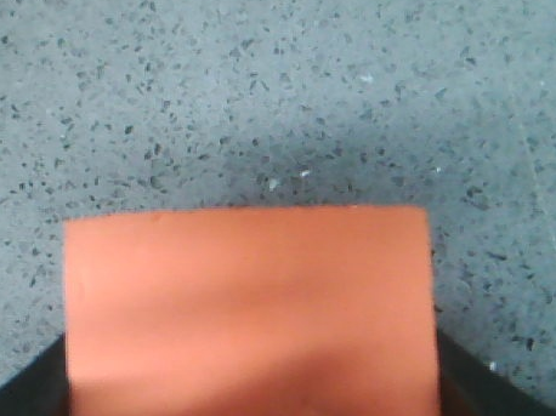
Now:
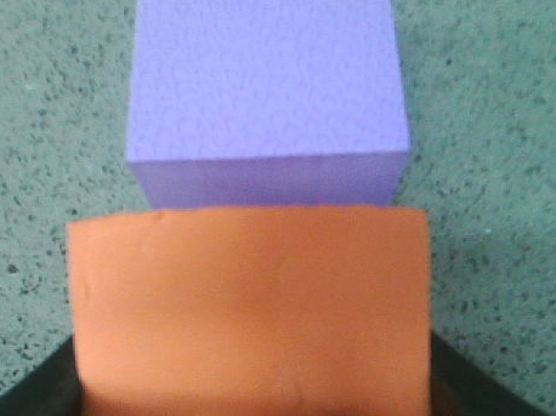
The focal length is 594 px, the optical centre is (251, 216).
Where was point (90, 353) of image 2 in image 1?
moved
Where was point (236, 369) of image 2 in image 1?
moved
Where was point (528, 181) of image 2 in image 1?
out of view
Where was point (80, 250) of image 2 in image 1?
moved
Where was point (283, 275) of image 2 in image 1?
moved
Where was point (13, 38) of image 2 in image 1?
out of view
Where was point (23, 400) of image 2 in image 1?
on the gripper
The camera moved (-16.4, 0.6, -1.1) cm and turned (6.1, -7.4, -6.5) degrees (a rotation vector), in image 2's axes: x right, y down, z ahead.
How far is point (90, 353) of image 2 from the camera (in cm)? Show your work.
In image 1: it moved, so can't triangulate
Depth: about 9.1 cm
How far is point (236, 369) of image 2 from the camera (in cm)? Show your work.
In image 1: it moved, so can't triangulate
Depth: about 9.0 cm
